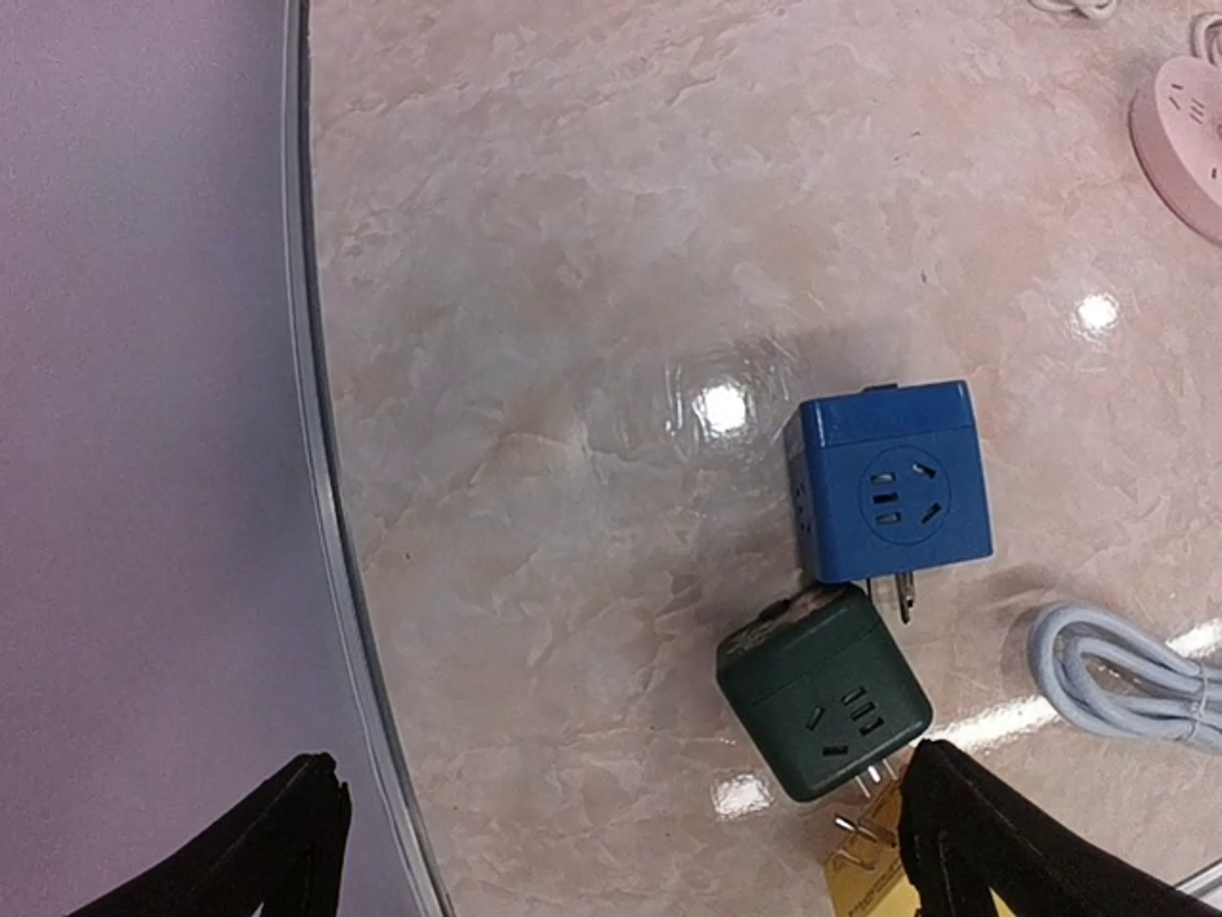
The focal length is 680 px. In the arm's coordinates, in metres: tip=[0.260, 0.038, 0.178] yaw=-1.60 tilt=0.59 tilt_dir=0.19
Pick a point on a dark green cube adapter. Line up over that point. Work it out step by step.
Dark green cube adapter: at (821, 686)
Spot straight below the gripper: (680, 635)
Offset right in the picture ~ 0.048 m
Offset up in the picture ~ -0.011 m
Picture right, in the arm's axes = (cos(yaw), sin(yaw)) = (cos(-1.60), sin(-1.60)) = (-0.029, -1.000)
Picture up, in the arm's axes = (-sin(yaw), cos(yaw)) = (1.000, -0.029)
Move = offset right * picture right + offset up * picture up = 0.048 * (-0.029, -1.000) + (-0.011) * (1.000, -0.029) = (-0.012, -0.048) m
New position = tip + move = (0.260, 0.038) + (-0.012, -0.048) = (0.248, -0.010) m
Length of the move = sqrt((-0.012)**2 + (-0.048)**2) = 0.049 m
Lined up before moving (within 0.02 m)? 0.049 >= 0.02, so no
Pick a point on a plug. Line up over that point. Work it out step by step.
Plug: at (884, 463)
Spot straight below the gripper: (680, 635)
Offset right in the picture ~ 0.069 m
Offset up in the picture ~ 0.059 m
Picture right, in the arm's axes = (cos(yaw), sin(yaw)) = (cos(-1.60), sin(-1.60)) = (-0.029, -1.000)
Picture up, in the arm's axes = (-sin(yaw), cos(yaw)) = (1.000, -0.029)
Move = offset right * picture right + offset up * picture up = 0.069 * (-0.029, -1.000) + 0.059 * (1.000, -0.029) = (0.057, -0.071) m
New position = tip + move = (0.260, 0.038) + (0.057, -0.071) = (0.317, -0.033) m
Length of the move = sqrt(0.057**2 + (-0.071)**2) = 0.091 m
Lined up before moving (within 0.02 m)? 0.091 >= 0.02, so no
